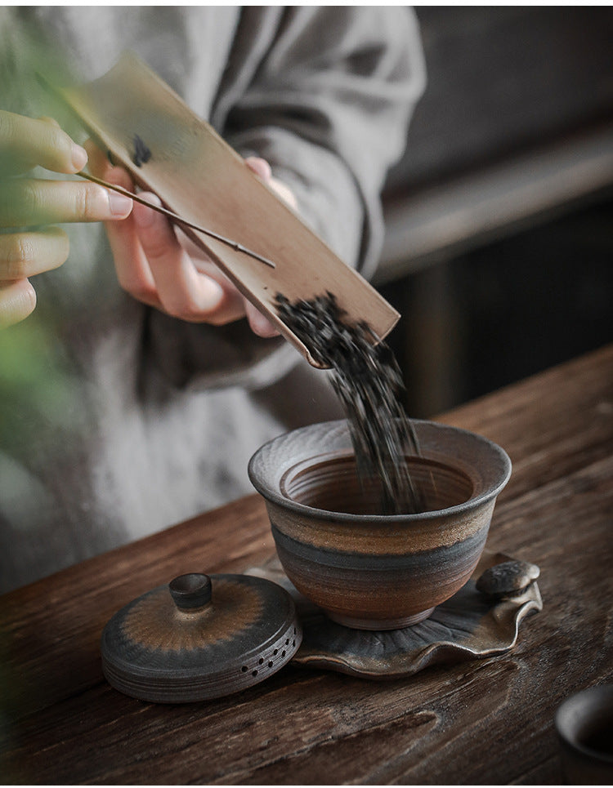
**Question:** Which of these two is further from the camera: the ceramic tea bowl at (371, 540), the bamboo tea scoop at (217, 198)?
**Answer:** bamboo tea scoop

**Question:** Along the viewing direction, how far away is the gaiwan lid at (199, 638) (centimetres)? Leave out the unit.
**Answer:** 45

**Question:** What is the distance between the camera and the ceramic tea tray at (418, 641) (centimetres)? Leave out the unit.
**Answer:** 47

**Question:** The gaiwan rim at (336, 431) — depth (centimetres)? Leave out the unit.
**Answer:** 51

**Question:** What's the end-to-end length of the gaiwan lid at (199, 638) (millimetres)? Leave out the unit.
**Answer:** 74

